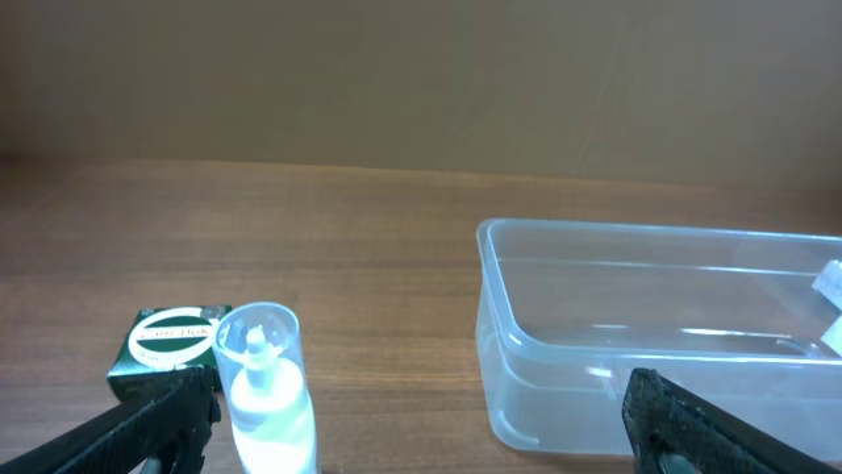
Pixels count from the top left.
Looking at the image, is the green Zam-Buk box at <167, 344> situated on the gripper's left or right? left
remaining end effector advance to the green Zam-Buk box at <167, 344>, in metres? ~0.150 metres
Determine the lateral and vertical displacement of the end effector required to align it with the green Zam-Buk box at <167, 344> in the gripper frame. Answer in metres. left: 0.169 metres, down: 0.115 metres
